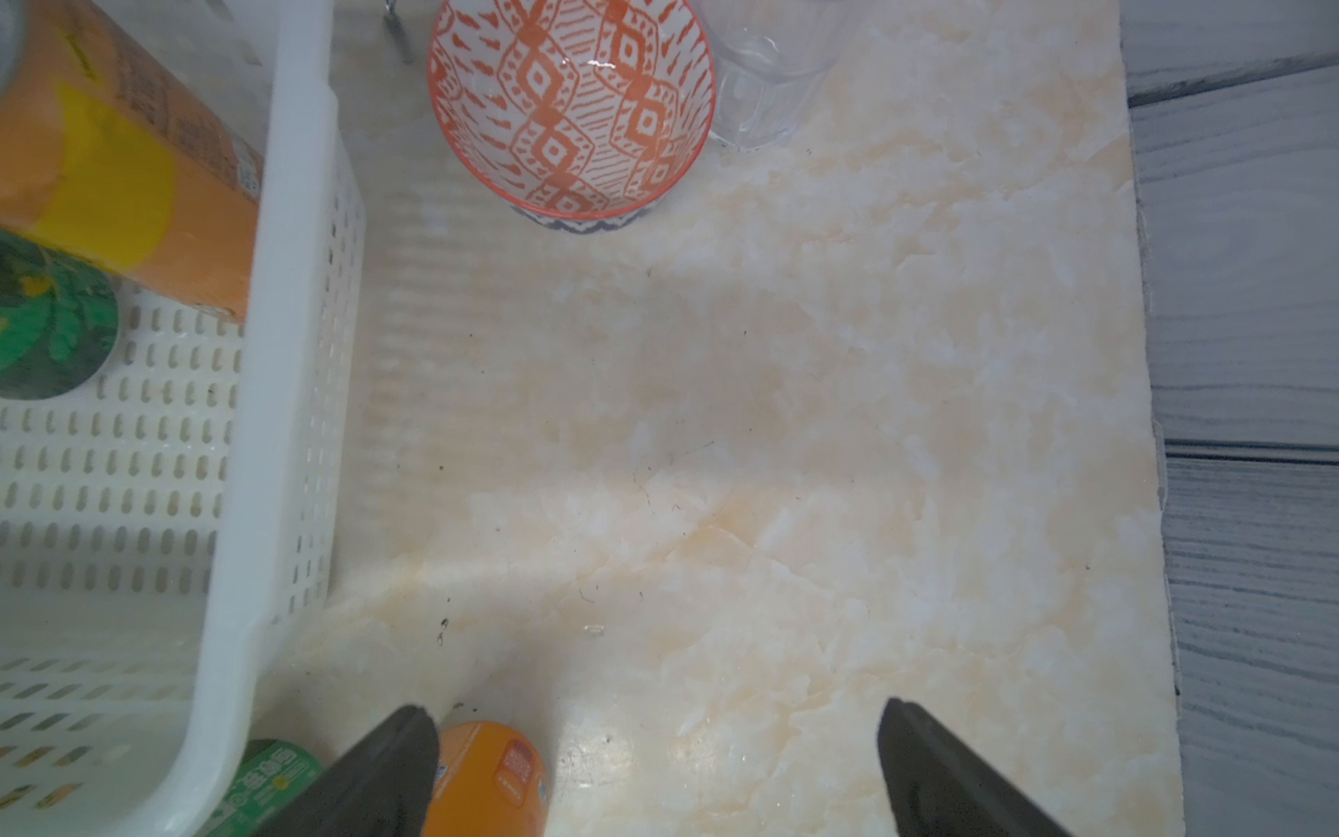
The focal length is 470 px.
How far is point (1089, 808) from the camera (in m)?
0.243
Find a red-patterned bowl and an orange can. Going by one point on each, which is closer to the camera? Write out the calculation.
Red-patterned bowl: at (574, 88), depth ≈ 23.2 cm
Orange can: at (490, 789), depth ≈ 17.7 cm
Comparison: 17.7 < 23.2
Closer: orange can
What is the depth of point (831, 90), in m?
0.262
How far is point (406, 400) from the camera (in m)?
0.227
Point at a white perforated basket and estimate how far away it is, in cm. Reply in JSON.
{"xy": [169, 475], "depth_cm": 21.1}
